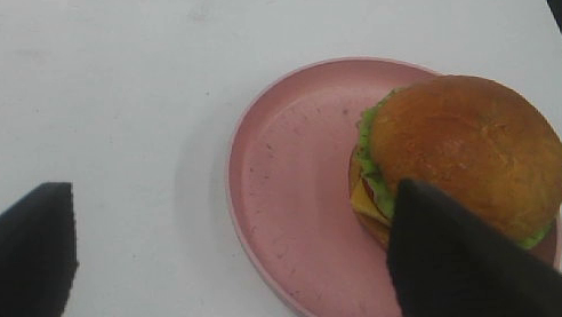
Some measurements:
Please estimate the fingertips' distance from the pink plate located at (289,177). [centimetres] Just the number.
28.1
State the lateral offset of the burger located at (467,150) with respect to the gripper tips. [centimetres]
right: 12.5
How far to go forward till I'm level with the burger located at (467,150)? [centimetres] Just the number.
16.0
